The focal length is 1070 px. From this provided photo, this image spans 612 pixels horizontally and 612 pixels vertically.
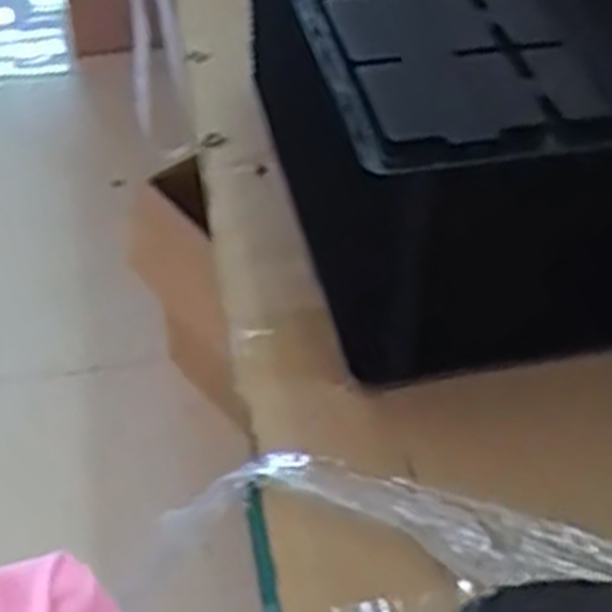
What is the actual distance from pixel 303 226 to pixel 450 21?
191 mm

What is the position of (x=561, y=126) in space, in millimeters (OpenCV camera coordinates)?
(146, -103, 608)

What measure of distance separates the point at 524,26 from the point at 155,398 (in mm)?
1095

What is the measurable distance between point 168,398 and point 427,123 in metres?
1.12

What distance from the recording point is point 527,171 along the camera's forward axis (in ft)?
1.97

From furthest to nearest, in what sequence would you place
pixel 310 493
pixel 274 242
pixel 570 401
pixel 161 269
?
pixel 161 269 > pixel 274 242 > pixel 570 401 > pixel 310 493

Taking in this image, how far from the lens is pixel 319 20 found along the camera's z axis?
689mm

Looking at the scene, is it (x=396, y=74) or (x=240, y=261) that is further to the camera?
(x=240, y=261)

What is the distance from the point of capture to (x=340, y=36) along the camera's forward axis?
66.1 cm

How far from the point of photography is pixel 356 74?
640mm

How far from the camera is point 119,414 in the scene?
5.550 ft

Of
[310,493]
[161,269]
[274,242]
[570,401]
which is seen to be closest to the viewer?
[310,493]

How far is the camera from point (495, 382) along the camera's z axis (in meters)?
0.72

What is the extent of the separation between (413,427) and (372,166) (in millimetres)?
208

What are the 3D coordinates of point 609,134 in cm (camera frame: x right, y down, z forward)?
(17.3, -9.8, 60.5)

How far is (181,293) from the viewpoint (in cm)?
160.7

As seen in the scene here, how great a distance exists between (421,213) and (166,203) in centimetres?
100.7

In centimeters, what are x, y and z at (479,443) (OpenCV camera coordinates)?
(11.4, 9.0, 70.3)

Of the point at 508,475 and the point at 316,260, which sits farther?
the point at 316,260

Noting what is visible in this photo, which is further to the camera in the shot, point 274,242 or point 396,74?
point 274,242

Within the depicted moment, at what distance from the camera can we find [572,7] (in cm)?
72.4

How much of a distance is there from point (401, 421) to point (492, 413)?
0.197 feet

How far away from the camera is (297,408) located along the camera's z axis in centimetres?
70.9
